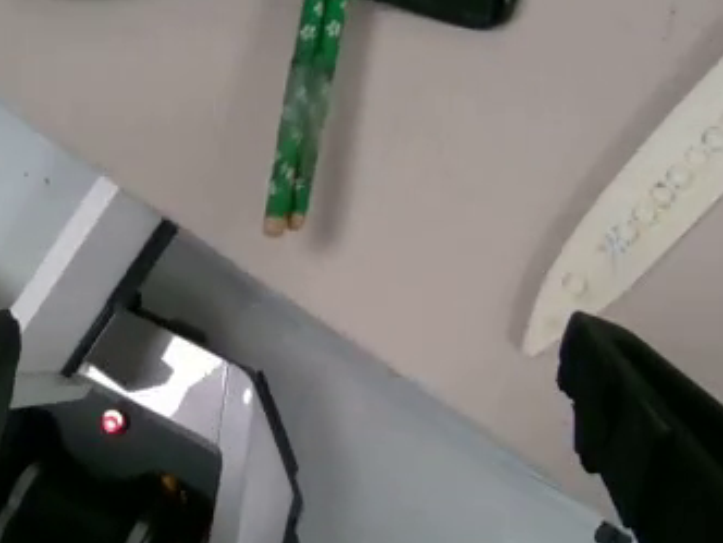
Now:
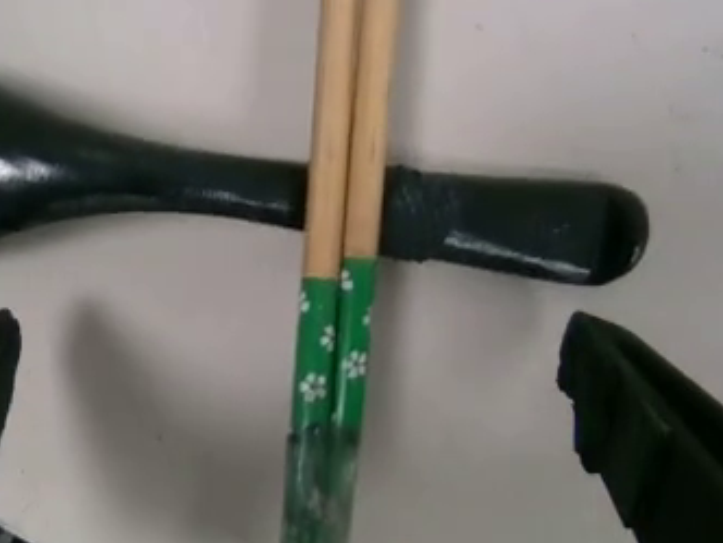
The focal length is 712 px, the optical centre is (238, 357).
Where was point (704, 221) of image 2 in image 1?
out of view
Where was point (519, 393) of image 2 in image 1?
[432, 100]
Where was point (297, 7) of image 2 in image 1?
out of view
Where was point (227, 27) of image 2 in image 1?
out of view
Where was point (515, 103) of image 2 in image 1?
out of view
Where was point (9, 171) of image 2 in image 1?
out of view
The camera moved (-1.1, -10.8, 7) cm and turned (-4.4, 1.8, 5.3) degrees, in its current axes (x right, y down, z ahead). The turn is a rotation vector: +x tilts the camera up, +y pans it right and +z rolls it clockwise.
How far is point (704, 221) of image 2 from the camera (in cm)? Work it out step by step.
In image 1: out of view, so can't triangulate
Depth by eye ≈ 13.6 cm
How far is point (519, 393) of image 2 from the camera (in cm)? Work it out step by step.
In image 1: (432, 100)
Lens distortion: small
Corrected for the turn = (432, 100) rotated by (4.4, -1.8, -5.3) degrees = (386, 22)
Disparity in y = 22 - 393 = -371 px
Pixels from centre = 22 - 357 = -335 px
Depth = (focal length * move down - pixels from centre * move ahead) / disparity = (712 * (-10.8) - (-335) * 7) / (-371) = (-7689.6 - (-2345)) / (-371) = -5344.6 / (-371) = 14.4 cm
